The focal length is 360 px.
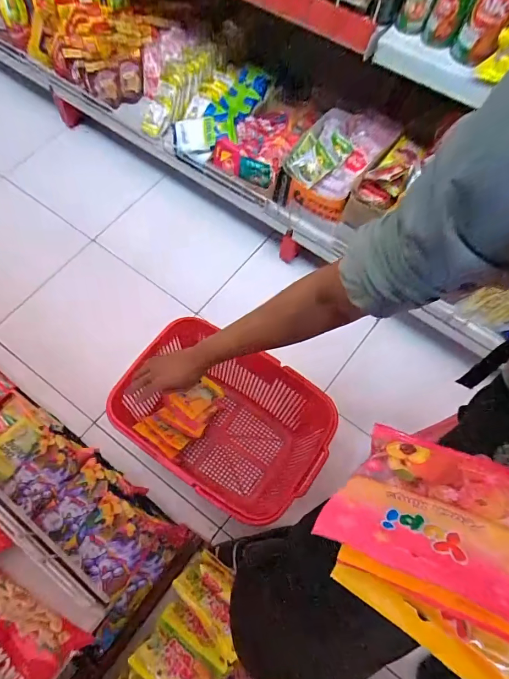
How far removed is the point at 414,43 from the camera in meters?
0.751

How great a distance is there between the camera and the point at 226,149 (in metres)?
1.015

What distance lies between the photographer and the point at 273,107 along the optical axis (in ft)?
3.582

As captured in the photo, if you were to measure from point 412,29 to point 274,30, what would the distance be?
0.569 metres

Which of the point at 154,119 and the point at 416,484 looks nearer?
the point at 416,484

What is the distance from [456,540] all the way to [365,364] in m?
0.783

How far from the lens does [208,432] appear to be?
83.5 centimetres

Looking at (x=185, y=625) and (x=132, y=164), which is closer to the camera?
(x=185, y=625)

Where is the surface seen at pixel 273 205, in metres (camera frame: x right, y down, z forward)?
(0.031, -0.305, 0.990)

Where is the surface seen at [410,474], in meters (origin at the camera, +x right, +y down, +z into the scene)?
(0.105, 0.098, 0.253)

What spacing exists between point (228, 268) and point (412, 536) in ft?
3.917

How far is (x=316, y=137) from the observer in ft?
3.236

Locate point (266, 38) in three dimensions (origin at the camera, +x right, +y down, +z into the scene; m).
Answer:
(0.010, -0.793, 1.196)

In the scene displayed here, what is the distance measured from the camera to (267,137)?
1.044 m

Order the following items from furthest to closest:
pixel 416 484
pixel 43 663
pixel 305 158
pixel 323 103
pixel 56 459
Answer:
1. pixel 323 103
2. pixel 305 158
3. pixel 56 459
4. pixel 43 663
5. pixel 416 484

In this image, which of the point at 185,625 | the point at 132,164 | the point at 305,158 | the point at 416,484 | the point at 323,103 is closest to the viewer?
the point at 416,484

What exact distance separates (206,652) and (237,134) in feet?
3.704

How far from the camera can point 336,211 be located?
0.930 metres

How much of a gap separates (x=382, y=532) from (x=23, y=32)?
4.648 ft

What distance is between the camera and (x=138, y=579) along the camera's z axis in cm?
52.9

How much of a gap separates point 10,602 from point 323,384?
816mm

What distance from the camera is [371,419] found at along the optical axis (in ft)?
3.217
